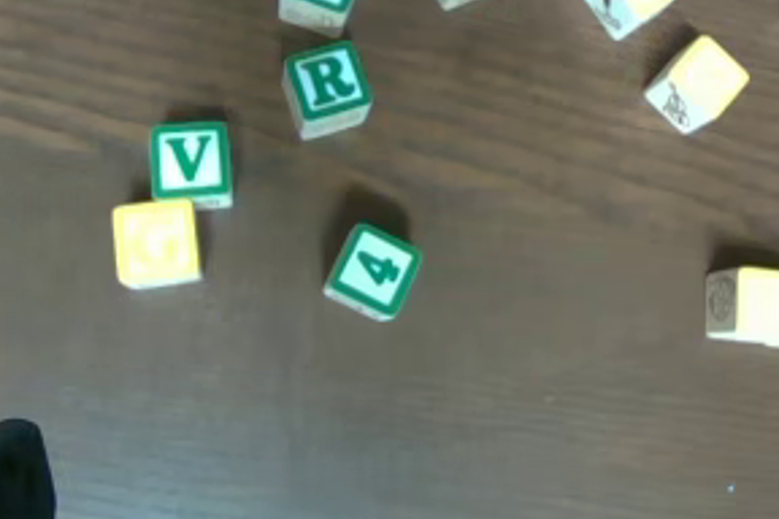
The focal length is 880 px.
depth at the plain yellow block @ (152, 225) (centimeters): 34.2
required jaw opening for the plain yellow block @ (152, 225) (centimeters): 3.0
